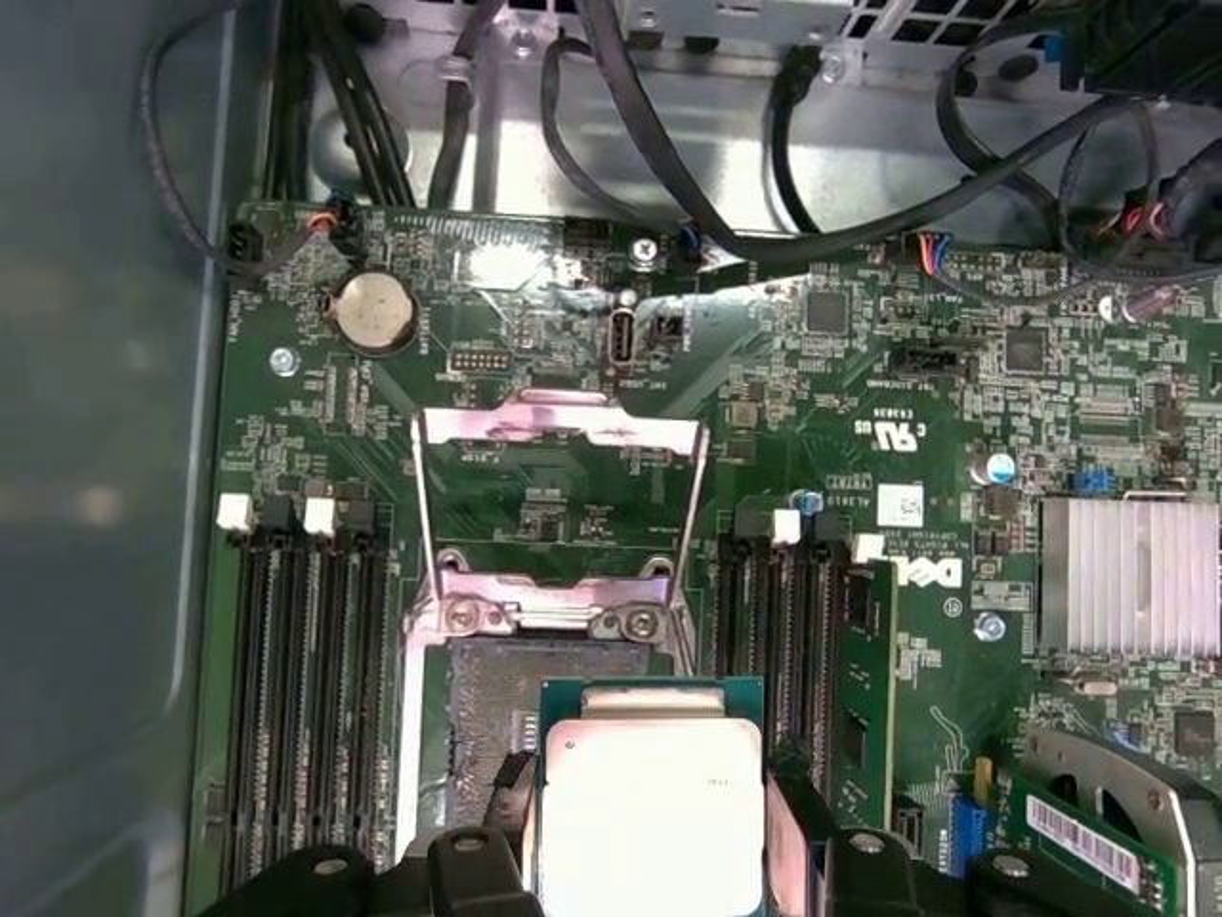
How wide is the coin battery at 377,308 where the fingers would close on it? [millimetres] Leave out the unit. 24
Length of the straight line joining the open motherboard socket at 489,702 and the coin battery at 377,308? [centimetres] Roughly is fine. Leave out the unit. 11
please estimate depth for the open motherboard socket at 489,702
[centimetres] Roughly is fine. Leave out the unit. 20
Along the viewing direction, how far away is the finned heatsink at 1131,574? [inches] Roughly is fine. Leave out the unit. 8
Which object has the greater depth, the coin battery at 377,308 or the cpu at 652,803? coin battery
